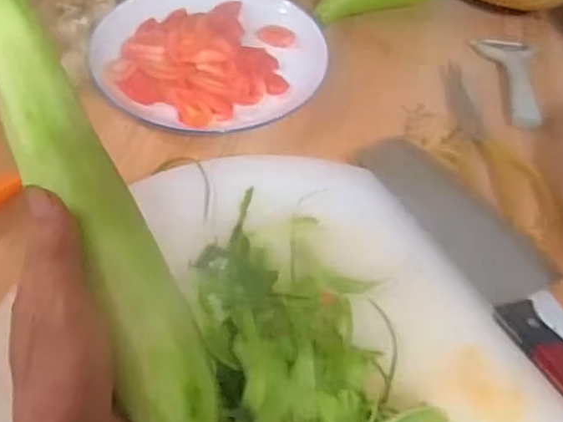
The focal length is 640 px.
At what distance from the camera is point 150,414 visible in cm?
31.4

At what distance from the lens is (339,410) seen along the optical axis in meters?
0.41

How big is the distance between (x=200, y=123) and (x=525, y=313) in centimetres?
31.1

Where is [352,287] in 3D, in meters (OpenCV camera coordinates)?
(0.051, 0.054, 0.490)

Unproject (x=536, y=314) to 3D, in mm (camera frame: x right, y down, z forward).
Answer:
(172, 68, 472)

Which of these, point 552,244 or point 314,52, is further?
point 314,52

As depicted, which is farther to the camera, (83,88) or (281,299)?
(83,88)

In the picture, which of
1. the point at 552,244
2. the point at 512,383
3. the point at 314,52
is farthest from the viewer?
the point at 314,52

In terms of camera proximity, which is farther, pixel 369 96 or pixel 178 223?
pixel 369 96

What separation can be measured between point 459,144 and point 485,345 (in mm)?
227

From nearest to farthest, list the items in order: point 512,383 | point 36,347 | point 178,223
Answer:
point 36,347, point 512,383, point 178,223

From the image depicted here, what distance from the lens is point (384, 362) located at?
0.46m

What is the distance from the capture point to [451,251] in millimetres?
548

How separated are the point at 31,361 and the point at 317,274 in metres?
0.24

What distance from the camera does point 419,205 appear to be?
22.17 inches

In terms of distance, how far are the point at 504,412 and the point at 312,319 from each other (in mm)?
131

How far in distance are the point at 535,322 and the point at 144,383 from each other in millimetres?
283

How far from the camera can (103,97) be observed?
24.17 inches

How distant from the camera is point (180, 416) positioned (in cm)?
31.7

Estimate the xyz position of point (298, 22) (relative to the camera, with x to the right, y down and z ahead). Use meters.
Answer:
(0.018, -0.209, 0.697)

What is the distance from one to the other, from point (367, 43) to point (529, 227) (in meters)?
0.28

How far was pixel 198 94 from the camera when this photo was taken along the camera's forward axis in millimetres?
609

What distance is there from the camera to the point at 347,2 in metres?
0.73
